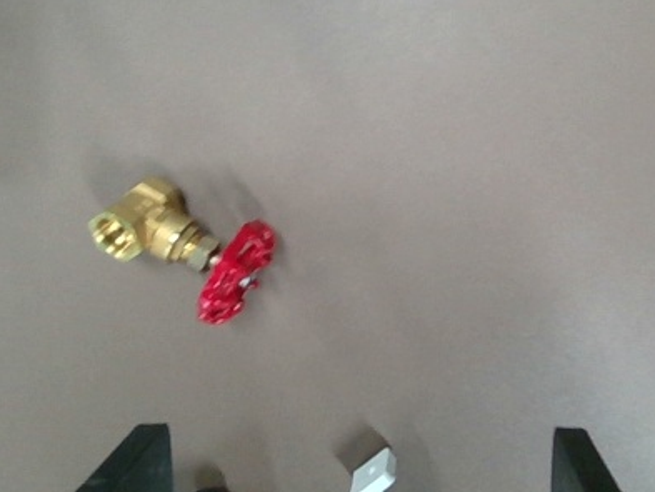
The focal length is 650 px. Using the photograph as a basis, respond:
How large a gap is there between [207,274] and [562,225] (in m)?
0.178

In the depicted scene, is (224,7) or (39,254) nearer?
(224,7)

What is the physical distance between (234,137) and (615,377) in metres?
0.229

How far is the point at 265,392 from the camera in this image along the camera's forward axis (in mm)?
344

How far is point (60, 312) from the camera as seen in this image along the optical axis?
1.133ft

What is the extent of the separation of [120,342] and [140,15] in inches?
6.38

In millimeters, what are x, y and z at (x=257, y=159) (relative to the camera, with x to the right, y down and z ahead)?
(-33, -42, 317)

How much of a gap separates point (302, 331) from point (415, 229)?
0.078 meters

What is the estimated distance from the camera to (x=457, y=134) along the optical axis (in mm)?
304

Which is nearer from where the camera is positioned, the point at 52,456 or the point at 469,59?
the point at 469,59

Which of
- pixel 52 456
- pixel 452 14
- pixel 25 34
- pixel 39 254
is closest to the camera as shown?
pixel 452 14

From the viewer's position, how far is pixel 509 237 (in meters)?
0.313

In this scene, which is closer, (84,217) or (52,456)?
(84,217)

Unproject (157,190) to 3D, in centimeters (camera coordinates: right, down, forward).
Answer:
(-7.8, -2.6, 31.1)

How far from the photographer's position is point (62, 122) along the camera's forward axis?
322 millimetres

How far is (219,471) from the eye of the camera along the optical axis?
357mm

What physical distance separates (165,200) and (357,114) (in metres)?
0.098

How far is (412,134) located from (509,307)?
0.329 feet

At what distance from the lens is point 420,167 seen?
310 millimetres

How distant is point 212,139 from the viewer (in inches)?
12.47

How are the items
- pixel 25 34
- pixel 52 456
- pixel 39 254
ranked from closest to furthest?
pixel 25 34 < pixel 39 254 < pixel 52 456

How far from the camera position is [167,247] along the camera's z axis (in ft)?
0.990

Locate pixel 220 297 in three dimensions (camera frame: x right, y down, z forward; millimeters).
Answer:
(-46, 22, 294)
